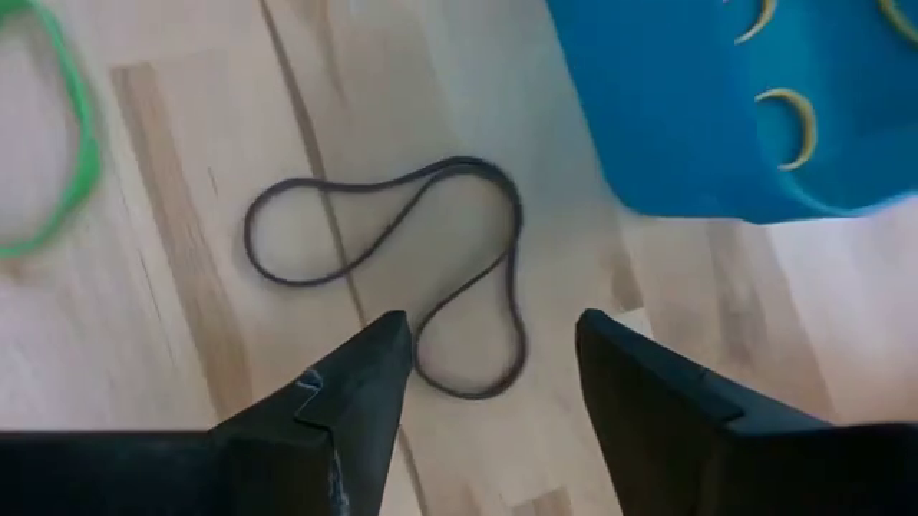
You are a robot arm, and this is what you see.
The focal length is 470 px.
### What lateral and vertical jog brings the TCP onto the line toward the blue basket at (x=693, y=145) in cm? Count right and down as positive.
[4.3, -4.2]

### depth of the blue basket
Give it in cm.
10.6

